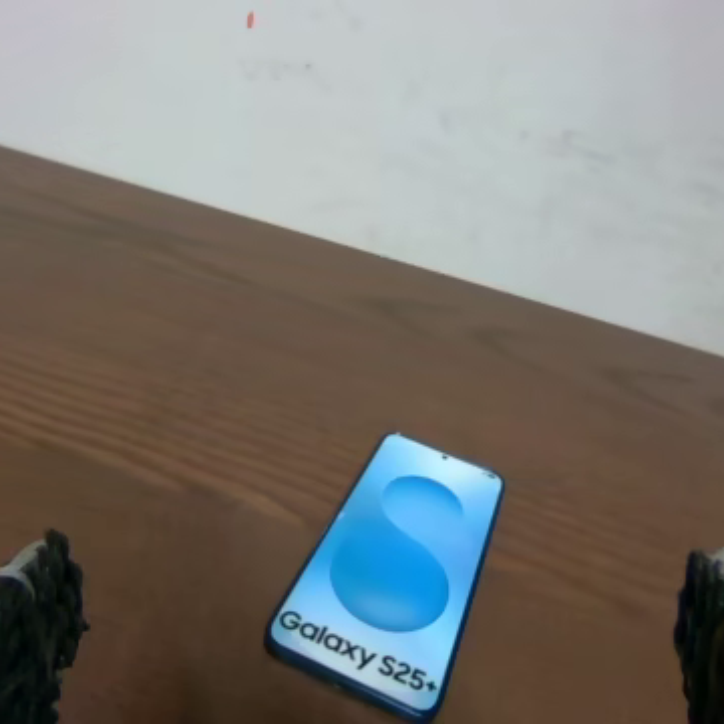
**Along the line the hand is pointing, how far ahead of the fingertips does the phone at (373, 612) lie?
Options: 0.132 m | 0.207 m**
0.132 m

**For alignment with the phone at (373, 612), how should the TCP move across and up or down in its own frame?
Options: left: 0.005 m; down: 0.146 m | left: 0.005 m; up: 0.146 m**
left: 0.005 m; down: 0.146 m

